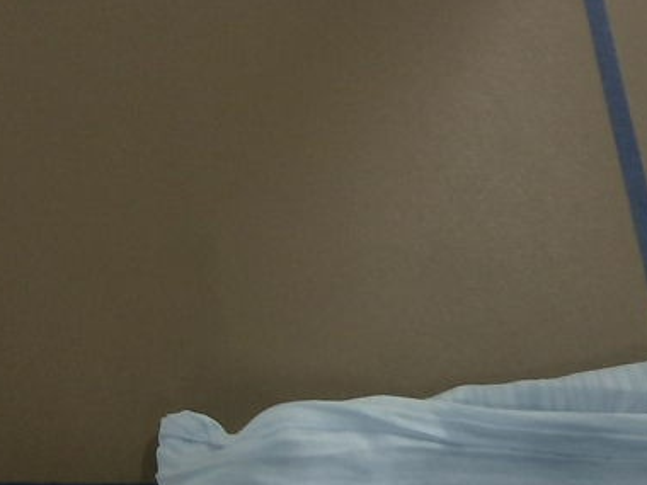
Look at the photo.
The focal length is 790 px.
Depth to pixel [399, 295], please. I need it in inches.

11.2in

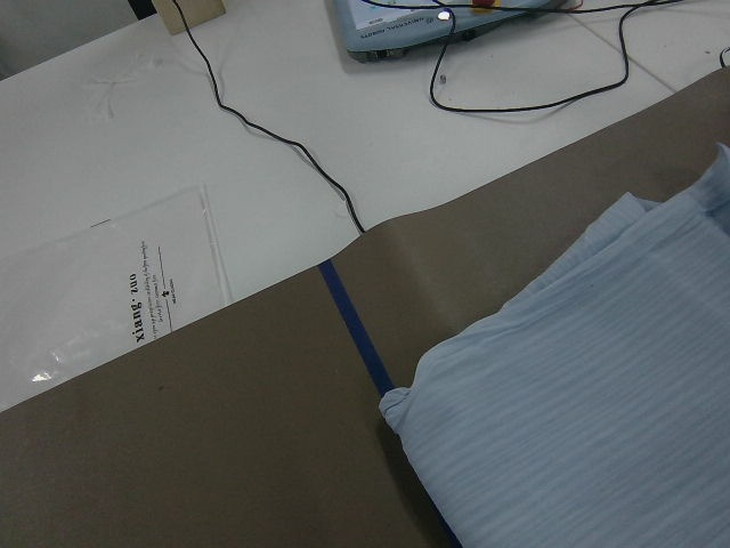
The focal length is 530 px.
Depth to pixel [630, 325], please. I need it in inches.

12.4in

